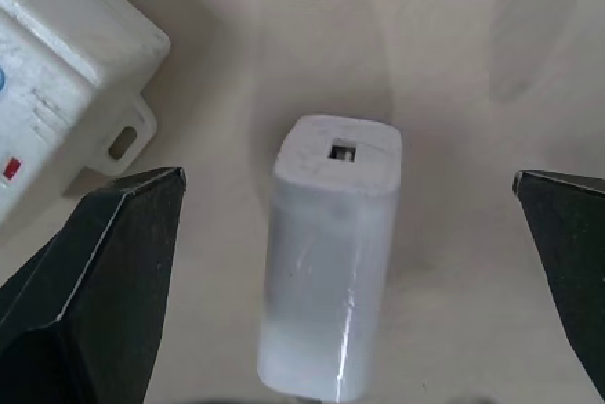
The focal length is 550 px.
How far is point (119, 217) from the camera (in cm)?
7.2
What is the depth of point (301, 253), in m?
0.094
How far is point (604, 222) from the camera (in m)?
0.077
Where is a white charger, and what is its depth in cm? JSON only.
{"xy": [329, 259], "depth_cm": 9.3}
